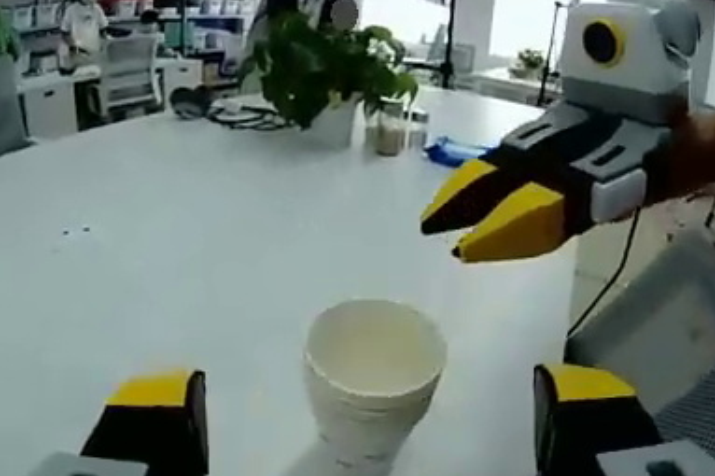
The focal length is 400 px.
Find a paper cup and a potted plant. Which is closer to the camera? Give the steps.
Paper cup: at (372, 351), depth ≈ 21.6 cm
Potted plant: at (318, 71), depth ≈ 73.9 cm
Comparison: 21.6 < 73.9
Closer: paper cup
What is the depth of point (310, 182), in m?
0.690
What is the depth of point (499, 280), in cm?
44.5
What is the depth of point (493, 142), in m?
1.054
